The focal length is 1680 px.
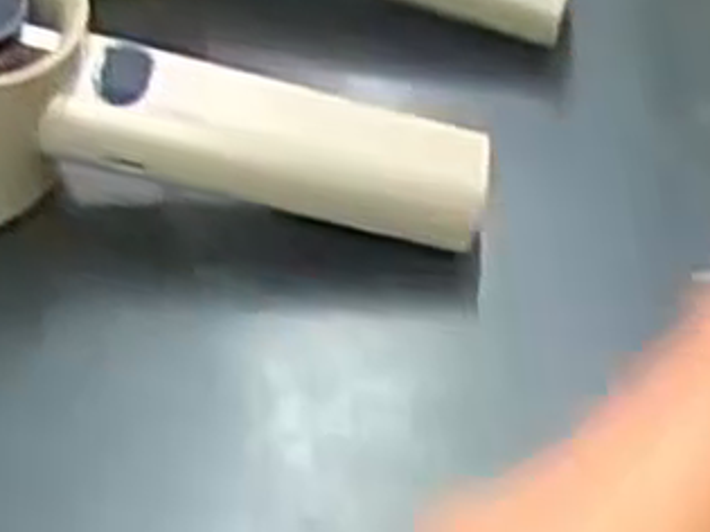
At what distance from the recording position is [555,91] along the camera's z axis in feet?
1.549

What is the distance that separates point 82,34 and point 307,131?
58 millimetres

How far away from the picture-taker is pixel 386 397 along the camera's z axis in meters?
0.400

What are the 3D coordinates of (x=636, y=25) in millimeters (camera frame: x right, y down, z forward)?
(129, -111, 765)

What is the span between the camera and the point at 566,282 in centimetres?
47.2

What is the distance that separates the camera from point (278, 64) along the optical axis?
0.492 m

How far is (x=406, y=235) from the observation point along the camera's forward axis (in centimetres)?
42.2

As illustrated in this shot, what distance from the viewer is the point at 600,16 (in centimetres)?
76.9

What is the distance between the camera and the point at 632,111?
47.5cm

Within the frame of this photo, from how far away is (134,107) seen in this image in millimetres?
404

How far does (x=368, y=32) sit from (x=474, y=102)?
0.121 feet

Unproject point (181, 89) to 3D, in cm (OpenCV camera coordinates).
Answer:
(-4.1, -4.2, 40.6)

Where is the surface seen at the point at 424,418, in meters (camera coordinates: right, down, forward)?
(0.017, 0.036, 0.399)

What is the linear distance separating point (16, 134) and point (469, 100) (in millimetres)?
135

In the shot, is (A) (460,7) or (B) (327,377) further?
(A) (460,7)

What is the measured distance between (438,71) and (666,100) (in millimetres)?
67

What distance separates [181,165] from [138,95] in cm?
2.0

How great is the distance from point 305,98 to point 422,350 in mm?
68

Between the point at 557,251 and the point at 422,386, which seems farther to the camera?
the point at 557,251

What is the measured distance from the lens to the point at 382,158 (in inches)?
16.50

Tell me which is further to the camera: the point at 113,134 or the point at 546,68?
the point at 546,68
